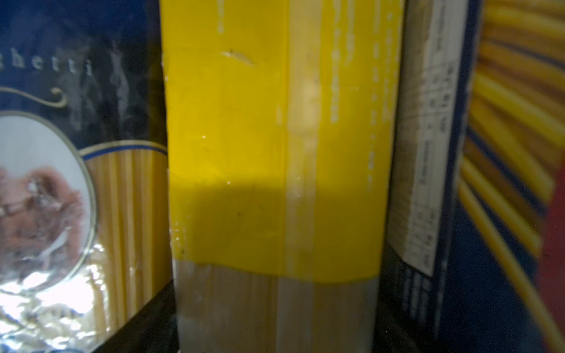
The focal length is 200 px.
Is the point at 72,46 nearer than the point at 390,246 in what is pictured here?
Yes

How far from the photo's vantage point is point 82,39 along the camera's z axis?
0.204 feet

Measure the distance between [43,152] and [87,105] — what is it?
0.019 metres

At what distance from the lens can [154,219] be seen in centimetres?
7.9

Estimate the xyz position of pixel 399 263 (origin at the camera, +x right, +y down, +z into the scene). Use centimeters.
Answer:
(4.7, 3.2, 7.4)

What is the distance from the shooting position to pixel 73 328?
71 mm

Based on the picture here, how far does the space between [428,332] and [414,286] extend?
0.012m

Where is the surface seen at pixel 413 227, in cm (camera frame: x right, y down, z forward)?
(4.8, 1.8, 6.7)

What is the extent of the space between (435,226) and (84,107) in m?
0.118

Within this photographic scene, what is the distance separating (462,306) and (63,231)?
127mm

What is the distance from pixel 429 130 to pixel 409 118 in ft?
0.033

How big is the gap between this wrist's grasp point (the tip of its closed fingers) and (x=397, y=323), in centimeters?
5.2

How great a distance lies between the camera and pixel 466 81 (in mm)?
53

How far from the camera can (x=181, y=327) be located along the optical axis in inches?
2.67

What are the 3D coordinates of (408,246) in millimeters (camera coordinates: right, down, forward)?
(48, 25, 70)

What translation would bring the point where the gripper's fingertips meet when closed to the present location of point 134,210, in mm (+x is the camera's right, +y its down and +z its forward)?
(-51, -37, -20)

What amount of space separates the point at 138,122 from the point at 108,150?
1.3cm

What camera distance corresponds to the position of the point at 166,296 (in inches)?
2.92

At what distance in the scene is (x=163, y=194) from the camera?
80mm

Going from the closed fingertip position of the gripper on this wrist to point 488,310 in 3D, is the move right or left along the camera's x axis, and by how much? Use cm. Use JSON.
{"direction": "right", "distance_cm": 6.0}

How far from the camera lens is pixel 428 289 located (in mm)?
64

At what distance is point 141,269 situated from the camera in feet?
0.256
